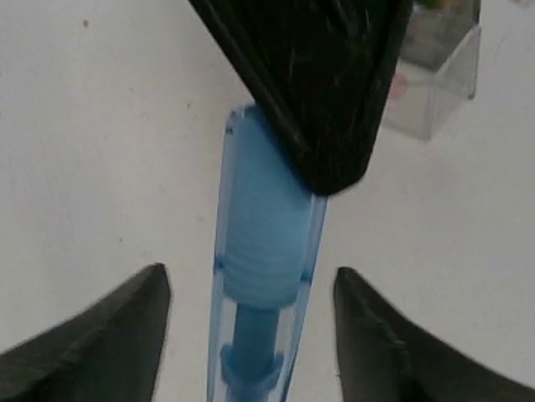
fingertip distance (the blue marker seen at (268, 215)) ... 2.4 centimeters
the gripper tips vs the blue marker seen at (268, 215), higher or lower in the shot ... lower
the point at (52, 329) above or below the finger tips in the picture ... below
